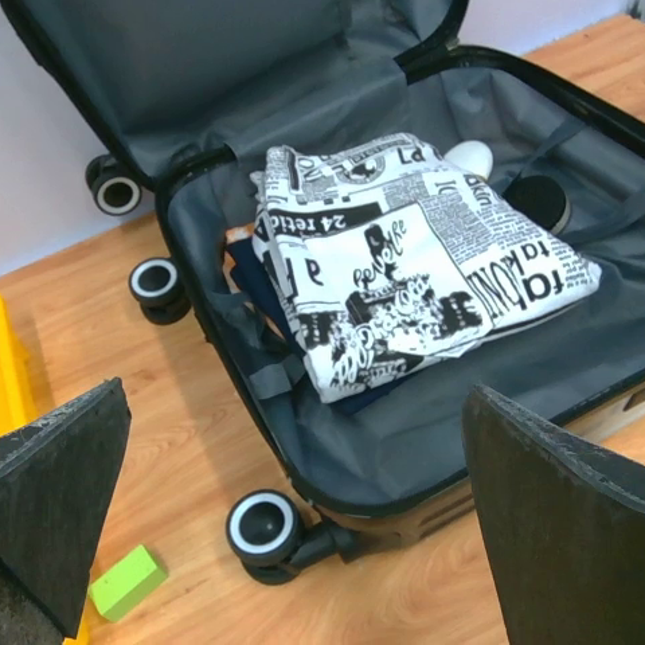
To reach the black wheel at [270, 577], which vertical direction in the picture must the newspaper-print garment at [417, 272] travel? Down
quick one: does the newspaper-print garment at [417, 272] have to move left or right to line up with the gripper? Left
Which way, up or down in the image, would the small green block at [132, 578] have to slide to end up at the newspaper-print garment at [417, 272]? Up
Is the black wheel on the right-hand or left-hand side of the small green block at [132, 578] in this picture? Right
